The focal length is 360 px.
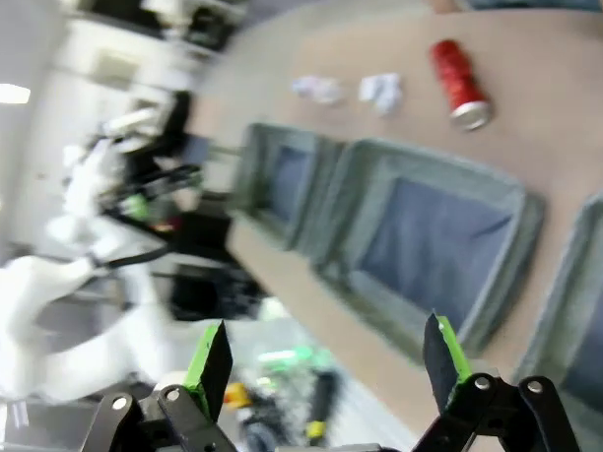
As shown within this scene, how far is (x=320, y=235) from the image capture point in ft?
1.79

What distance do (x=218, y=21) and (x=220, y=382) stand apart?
5452 mm

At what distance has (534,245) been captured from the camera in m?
0.34

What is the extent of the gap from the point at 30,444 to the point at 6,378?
2613 mm

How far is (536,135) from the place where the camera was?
0.36 m

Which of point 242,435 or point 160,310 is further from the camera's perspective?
point 242,435

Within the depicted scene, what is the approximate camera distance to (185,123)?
2.12 m

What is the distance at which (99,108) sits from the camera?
501.2cm

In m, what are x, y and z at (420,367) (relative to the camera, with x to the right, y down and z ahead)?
(0.128, 0.151, 0.353)

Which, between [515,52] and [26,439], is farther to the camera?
[26,439]

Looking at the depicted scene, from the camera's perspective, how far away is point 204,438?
0.08 m

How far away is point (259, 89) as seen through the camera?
3.31 meters

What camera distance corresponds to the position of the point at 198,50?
4624mm

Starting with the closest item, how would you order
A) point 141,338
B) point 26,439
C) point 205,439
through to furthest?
1. point 205,439
2. point 141,338
3. point 26,439

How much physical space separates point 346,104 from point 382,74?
0.338 ft

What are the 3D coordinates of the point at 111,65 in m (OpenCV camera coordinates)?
(-3.033, -2.604, 4.861)

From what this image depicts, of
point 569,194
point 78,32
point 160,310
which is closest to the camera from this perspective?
point 569,194

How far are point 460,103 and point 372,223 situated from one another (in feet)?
0.75

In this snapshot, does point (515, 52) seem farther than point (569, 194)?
Yes

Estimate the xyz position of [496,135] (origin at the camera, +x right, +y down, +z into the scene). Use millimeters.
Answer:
(248, -117, 407)

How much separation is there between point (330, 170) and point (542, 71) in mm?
382

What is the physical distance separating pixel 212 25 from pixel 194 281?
148.30 inches

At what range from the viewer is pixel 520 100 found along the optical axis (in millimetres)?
378
